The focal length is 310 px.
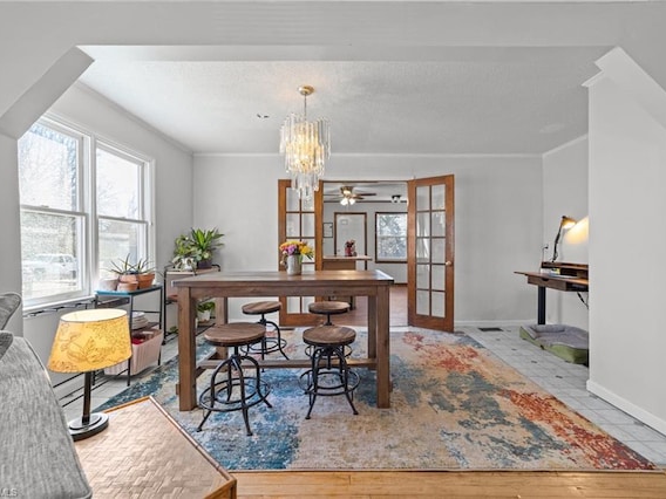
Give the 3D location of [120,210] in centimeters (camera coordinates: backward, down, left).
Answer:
(-342, -42, 228)

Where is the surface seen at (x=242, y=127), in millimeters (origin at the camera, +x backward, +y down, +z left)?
(-3615, -1408, 1036)

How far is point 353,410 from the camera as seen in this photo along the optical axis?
7.19 feet

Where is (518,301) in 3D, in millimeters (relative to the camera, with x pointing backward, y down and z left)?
(-4531, 772, -2760)

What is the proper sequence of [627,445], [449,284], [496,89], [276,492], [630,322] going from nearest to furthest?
[276,492] < [627,445] < [630,322] < [496,89] < [449,284]

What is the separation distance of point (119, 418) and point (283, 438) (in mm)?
979

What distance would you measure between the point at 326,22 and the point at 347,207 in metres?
7.23

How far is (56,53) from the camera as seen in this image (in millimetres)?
1702

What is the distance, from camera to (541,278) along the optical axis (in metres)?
3.56

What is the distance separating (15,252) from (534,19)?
303 centimetres

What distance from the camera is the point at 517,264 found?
179 inches

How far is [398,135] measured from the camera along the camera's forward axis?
384cm

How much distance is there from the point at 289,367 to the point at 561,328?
11.2 feet

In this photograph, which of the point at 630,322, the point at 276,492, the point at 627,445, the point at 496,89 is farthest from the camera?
the point at 496,89

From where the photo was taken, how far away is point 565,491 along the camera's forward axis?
4.90 ft

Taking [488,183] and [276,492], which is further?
[488,183]

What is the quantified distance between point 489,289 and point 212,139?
4.40 meters

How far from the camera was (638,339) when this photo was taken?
208cm

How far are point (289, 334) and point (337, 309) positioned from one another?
1.50m

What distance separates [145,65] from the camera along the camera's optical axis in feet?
7.82

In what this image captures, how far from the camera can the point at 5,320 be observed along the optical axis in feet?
2.94

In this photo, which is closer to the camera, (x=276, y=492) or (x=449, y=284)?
(x=276, y=492)

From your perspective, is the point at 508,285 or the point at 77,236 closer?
the point at 77,236
